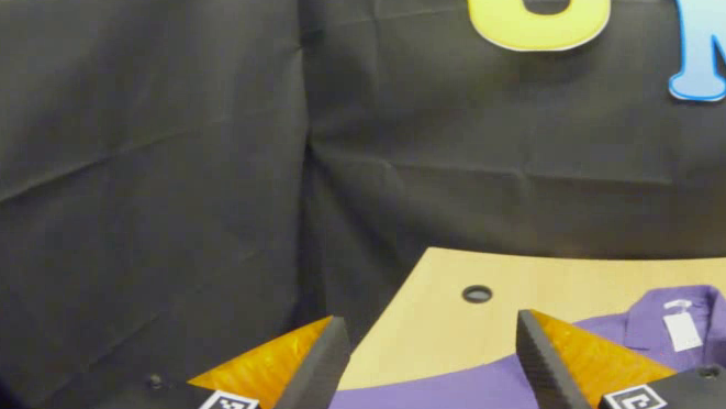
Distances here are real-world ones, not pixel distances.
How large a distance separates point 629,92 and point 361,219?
2.742 ft

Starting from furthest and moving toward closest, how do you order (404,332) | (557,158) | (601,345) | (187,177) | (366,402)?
(187,177), (557,158), (404,332), (366,402), (601,345)

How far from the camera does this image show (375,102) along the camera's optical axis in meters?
0.921

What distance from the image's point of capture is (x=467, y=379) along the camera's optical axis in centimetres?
43.4

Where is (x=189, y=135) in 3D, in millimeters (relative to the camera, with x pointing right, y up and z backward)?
(-434, 170, -769)

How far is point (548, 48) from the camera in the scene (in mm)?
596

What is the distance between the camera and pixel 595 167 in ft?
2.027

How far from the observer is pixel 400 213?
3.217 feet

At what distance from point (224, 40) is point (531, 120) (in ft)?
2.686

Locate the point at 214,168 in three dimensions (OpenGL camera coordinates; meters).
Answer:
(-0.388, 0.090, -0.844)

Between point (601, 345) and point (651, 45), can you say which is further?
point (651, 45)

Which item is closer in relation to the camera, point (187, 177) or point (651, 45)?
point (651, 45)

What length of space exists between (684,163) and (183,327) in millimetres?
1227

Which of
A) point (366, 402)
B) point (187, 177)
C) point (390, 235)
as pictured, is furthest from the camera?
point (390, 235)

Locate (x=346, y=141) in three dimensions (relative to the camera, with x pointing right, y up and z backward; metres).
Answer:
(-0.052, 0.210, -1.021)

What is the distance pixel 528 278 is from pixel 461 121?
0.441 m

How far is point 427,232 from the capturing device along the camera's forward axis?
37.25 inches

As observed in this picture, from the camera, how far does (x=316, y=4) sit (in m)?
0.939

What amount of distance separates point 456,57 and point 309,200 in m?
0.699

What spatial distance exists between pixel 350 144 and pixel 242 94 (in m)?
0.360

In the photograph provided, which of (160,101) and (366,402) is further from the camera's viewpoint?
(160,101)

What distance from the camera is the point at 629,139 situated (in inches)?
21.68

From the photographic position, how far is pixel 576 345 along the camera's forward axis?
10.5 cm
